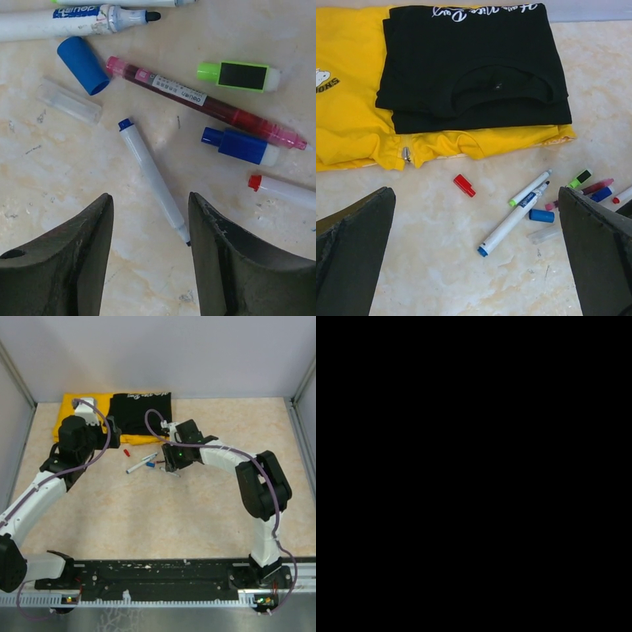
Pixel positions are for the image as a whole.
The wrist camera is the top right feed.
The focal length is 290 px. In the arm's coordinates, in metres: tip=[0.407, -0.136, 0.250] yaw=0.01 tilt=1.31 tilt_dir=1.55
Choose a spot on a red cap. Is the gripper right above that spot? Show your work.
Red cap: at (463, 185)
Spot straight below the gripper: (454, 250)
Error right in the image ≈ 0.009 m
Error up in the image ≈ 0.081 m
Image right, in the arm's axes = (cos(yaw), sin(yaw)) = (cos(0.01), sin(0.01)) = (1.000, 0.010)
Image up, in the arm's axes = (-sin(yaw), cos(yaw)) = (-0.010, 1.000)
Move = error right × image right + error up × image up = 0.009 × (1.000, 0.010) + 0.081 × (-0.010, 1.000) = (0.008, 0.081) m
Target = tip + move = (0.407, -0.136) + (0.008, 0.081) = (0.415, -0.055) m
Distance to move = √(0.008² + 0.081²) = 0.081 m
Lined up (within 0.02 m)? 0.081 ≥ 0.02, so no
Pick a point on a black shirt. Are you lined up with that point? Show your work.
Black shirt: at (475, 59)
Spot straight below the gripper: (454, 250)
Error right in the image ≈ 0.019 m
Error up in the image ≈ 0.264 m
Image right, in the arm's axes = (cos(yaw), sin(yaw)) = (cos(0.01), sin(0.01)) = (1.000, 0.010)
Image up, in the arm's axes = (-sin(yaw), cos(yaw)) = (-0.010, 1.000)
Move = error right × image right + error up × image up = 0.019 × (1.000, 0.010) + 0.264 × (-0.010, 1.000) = (0.016, 0.264) m
Target = tip + move = (0.407, -0.136) + (0.016, 0.264) = (0.423, 0.128) m
Distance to move = √(0.016² + 0.264²) = 0.264 m
Lined up (within 0.02 m)? 0.264 ≥ 0.02, so no
